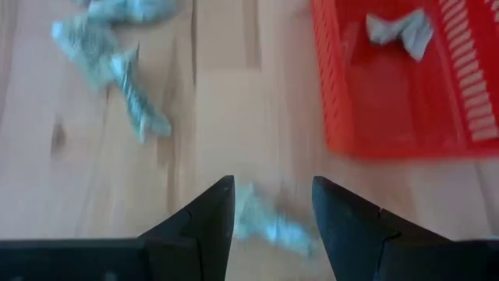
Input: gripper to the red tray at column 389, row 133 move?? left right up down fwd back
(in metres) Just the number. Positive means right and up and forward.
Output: [+0.076, +0.007, +0.054]
